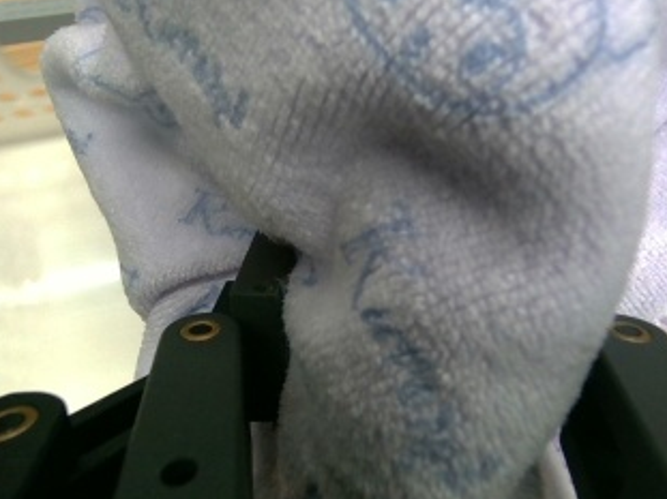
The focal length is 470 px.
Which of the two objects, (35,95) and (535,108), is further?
(35,95)

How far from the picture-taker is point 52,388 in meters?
0.236

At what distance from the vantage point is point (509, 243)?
0.052 metres

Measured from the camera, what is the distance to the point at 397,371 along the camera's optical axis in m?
0.056

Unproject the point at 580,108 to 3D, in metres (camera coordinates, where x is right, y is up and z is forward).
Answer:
(0.025, 0.014, 0.046)

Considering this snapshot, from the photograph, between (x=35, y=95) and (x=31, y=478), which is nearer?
(x=31, y=478)

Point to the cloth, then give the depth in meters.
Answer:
(440, 206), 0.056 meters

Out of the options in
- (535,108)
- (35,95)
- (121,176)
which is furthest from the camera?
(35,95)

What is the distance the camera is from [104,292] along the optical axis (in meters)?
0.247

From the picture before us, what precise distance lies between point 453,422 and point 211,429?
0.029m

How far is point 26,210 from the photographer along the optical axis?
24.8 centimetres

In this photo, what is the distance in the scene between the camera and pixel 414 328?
5.5 cm

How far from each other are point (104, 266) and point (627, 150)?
0.253 metres

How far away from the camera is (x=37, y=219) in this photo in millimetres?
248

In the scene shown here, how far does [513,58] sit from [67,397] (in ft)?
0.860

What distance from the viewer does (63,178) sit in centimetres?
25.4

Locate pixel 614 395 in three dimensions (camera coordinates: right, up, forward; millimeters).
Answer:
(37, -19, 61)

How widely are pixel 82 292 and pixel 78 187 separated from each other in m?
0.058
